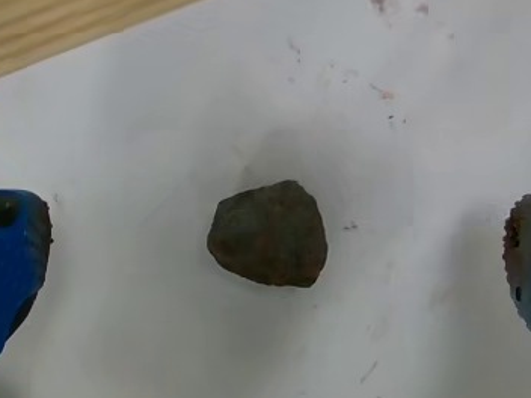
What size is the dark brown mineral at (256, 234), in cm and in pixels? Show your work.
True span: about 2.4 cm
Endpoints: (208, 234), (325, 234)
Span in the image = 325 - 208 = 117 px
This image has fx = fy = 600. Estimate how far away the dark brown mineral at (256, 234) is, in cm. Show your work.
Depth = focal length * true span / span in the image = 600 * 2.4 / 117 = 12.3 cm
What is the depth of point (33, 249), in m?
0.107
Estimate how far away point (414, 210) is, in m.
0.137
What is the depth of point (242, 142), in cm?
13.2
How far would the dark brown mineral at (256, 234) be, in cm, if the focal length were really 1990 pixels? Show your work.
Depth = focal length * true span / span in the image = 1990 * 2.4 / 117 = 40.8 cm
